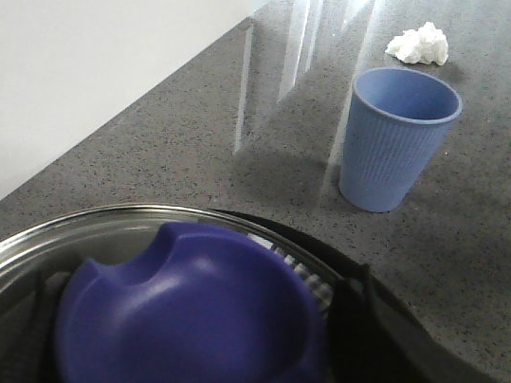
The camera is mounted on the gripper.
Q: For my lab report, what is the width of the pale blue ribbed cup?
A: about 2.9 inches
